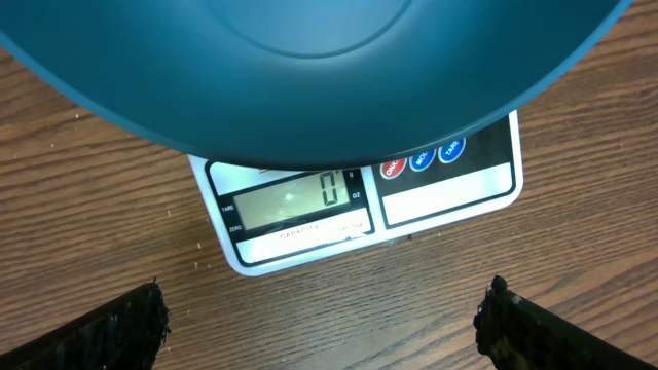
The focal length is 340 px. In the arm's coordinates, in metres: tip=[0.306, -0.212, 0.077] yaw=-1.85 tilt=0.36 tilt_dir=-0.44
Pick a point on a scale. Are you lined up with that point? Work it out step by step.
Scale: at (443, 195)
Where the gripper would land: (320, 241)
Gap right in the image ≈ 0.060 m
Gap up in the image ≈ 0.022 m
Image right, in the arm's axes = (cos(yaw), sin(yaw)) = (cos(-1.85), sin(-1.85)) = (-0.276, -0.961)
Image up, in the arm's axes = (-sin(yaw), cos(yaw)) = (0.961, -0.276)
Move = gap right × image right + gap up × image up = 0.060 × (-0.276, -0.961) + 0.022 × (0.961, -0.276) = (0.005, -0.064) m
Goal = tip + move = (0.306, -0.212) + (0.005, -0.064) = (0.311, -0.276) m
Distance to move = √(0.005² + (-0.064)²) = 0.064 m
Lined up (within 0.02 m)? 0.064 ≥ 0.02, so no
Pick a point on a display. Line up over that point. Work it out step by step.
Display: at (298, 200)
Where the gripper would land: (320, 241)
Gap right in the image ≈ -0.010 m
Gap up in the image ≈ 0.021 m
Image right, in the arm's axes = (cos(yaw), sin(yaw)) = (cos(-1.85), sin(-1.85)) = (-0.276, -0.961)
Image up, in the arm's axes = (-sin(yaw), cos(yaw)) = (0.961, -0.276)
Move = gap right × image right + gap up × image up = -0.010 × (-0.276, -0.961) + 0.021 × (0.961, -0.276) = (0.023, 0.004) m
Goal = tip + move = (0.306, -0.212) + (0.023, 0.004) = (0.329, -0.208) m
Distance to move = √(0.023² + 0.004²) = 0.023 m
Lined up to begin with (within 0.02 m)? 0.023 ≥ 0.02, so no
